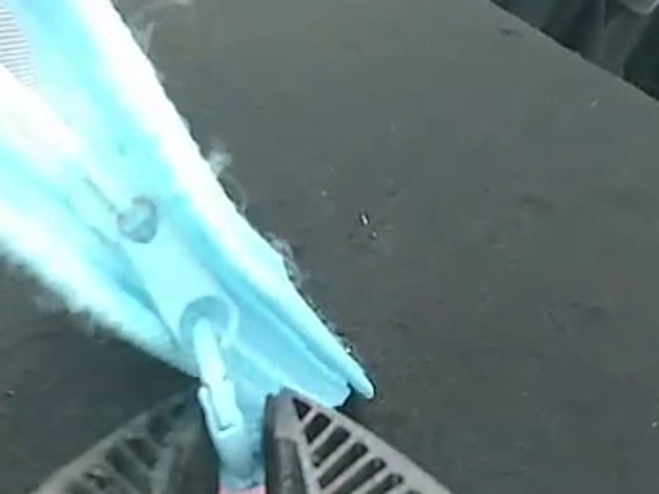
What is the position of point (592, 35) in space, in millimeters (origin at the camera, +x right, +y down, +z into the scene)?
(223, -179, 742)

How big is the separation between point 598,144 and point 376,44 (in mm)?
113

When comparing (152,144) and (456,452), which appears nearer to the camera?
(152,144)

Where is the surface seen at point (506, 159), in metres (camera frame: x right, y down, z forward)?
(0.078, -0.038, 0.380)

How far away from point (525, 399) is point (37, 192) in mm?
198

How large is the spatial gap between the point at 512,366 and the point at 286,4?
0.209m

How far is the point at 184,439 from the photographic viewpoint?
12.4 centimetres

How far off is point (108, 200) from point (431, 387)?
173 millimetres

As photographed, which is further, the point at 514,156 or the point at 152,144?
the point at 514,156

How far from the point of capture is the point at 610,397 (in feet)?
1.008

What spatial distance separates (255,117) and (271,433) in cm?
24.2

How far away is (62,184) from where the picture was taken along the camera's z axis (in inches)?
5.92

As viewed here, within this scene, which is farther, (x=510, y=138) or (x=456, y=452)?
(x=510, y=138)

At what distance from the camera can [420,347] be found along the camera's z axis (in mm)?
300

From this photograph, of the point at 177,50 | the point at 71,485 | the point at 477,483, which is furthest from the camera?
the point at 177,50

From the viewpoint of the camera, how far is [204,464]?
12.9cm

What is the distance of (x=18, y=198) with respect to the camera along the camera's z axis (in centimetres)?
15.3

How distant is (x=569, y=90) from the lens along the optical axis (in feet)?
1.395

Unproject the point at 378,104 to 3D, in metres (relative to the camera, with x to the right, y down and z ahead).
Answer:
(0.021, -0.063, 0.382)

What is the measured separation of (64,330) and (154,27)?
6.41 inches

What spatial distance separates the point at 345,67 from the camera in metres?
0.393

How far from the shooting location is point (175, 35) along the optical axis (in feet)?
1.243

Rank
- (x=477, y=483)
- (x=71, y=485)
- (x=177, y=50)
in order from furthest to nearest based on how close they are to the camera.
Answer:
(x=177, y=50) → (x=477, y=483) → (x=71, y=485)
